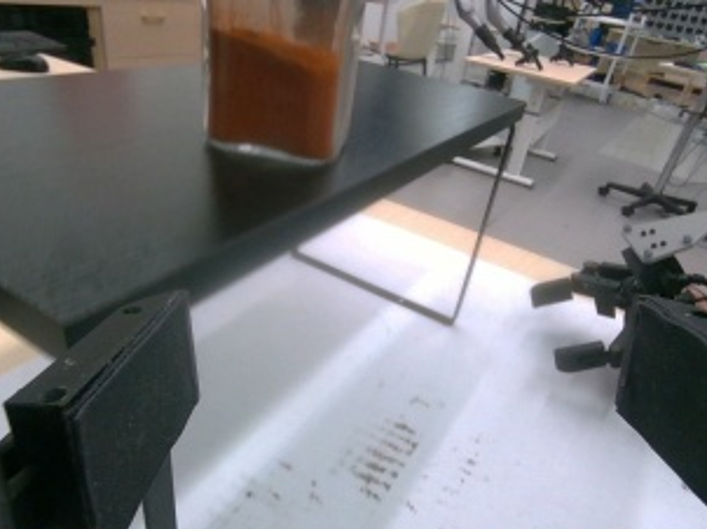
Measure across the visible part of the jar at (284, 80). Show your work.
Physical span ≈ 5.7 cm
Endpoints: (209, 80), (352, 80)
Span in the image = 352 − 209 = 143 px
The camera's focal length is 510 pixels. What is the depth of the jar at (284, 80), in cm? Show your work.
Distance from the camera = focal length × physical span / span in the image = 510 × 5.7 / 143 = 20.3 cm
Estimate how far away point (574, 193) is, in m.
2.857
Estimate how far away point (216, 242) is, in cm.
14.9
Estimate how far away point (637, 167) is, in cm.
351.2
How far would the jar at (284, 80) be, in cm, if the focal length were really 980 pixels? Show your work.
Distance from the camera = focal length × physical span / span in the image = 980 × 5.7 / 143 = 39.1 cm
